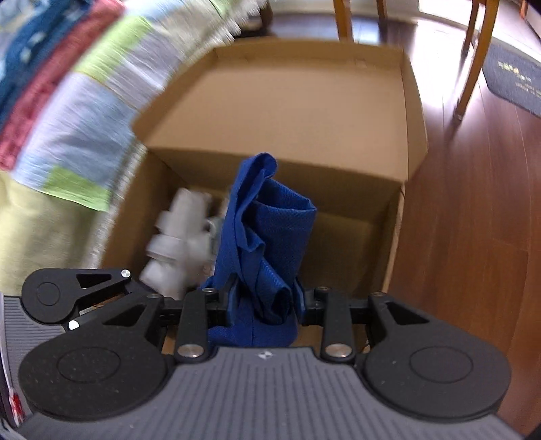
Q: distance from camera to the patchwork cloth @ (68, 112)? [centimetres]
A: The camera is 34.5cm from the patchwork cloth @ (68, 112).
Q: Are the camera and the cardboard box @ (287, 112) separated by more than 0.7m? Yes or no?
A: no
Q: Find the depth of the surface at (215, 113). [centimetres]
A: Close to 35.4cm.
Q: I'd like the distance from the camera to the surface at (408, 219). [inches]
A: That's 20.0in.
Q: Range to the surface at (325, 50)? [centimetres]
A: Roughly 36.5cm.
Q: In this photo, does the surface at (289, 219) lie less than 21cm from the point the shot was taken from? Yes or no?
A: yes
